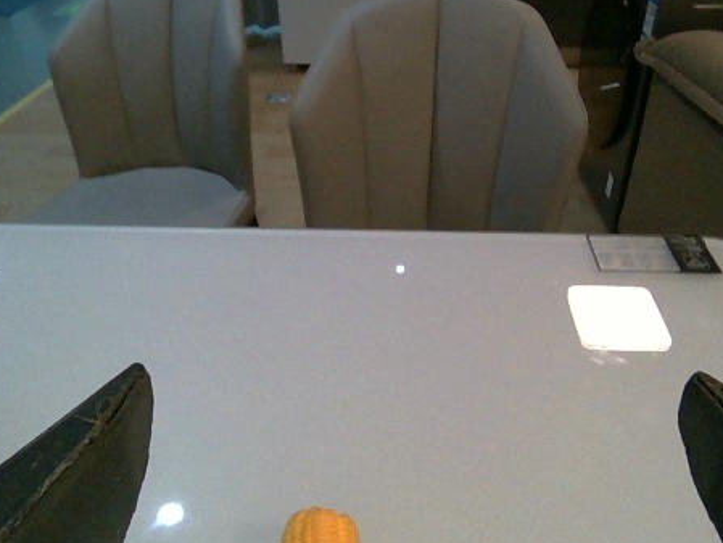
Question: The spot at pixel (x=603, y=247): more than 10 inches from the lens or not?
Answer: Yes

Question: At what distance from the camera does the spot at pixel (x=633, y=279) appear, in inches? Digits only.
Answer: 28.3

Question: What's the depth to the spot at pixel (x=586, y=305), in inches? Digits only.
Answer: 27.0

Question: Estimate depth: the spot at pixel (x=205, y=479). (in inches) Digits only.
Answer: 20.0

